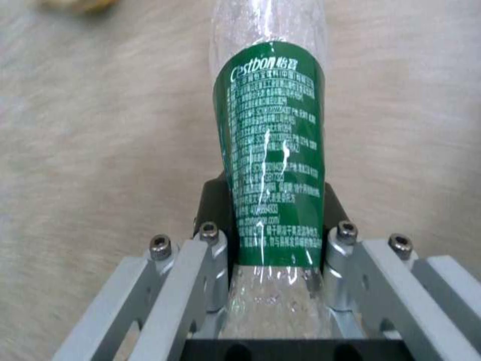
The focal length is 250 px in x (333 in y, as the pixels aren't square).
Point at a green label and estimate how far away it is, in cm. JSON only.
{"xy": [269, 88], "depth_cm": 9.8}
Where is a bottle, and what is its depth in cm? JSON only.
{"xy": [279, 66], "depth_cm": 9.9}
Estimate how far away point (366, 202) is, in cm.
25.9
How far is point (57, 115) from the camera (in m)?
0.228
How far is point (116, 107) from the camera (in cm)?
23.7
